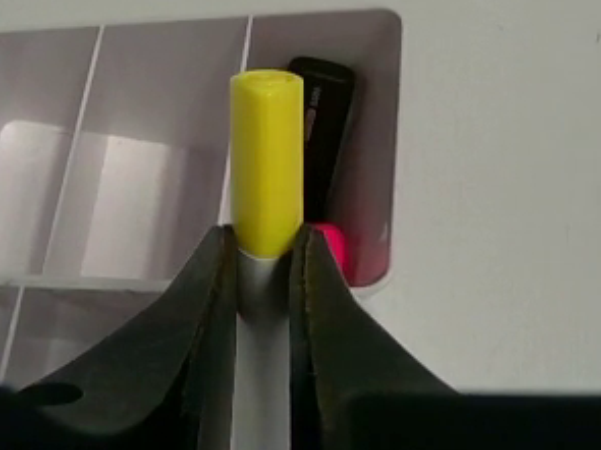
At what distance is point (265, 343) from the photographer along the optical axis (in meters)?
0.147

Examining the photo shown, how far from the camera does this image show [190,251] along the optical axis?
0.349m

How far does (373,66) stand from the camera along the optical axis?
27.1 centimetres

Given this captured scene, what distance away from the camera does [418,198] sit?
1.253 ft

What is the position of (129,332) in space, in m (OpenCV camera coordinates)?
(-0.020, 0.013, 0.097)

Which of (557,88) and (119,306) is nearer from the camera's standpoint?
(119,306)

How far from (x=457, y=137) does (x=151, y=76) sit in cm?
16.5

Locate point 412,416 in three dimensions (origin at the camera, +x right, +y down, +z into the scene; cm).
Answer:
(0.5, 0.8, 3.4)

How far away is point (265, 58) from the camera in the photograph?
282 mm

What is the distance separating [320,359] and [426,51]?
344mm

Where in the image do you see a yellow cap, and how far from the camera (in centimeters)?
[265,159], 13.1 centimeters

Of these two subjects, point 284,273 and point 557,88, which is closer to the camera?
point 284,273

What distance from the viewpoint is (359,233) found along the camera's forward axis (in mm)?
255

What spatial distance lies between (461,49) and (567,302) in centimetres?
13.9

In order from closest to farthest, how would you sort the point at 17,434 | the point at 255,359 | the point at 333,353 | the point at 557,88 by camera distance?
the point at 17,434 → the point at 333,353 → the point at 255,359 → the point at 557,88

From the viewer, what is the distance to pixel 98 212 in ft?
1.136

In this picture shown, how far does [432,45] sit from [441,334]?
0.151 meters

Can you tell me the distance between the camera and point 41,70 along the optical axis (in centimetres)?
30.7
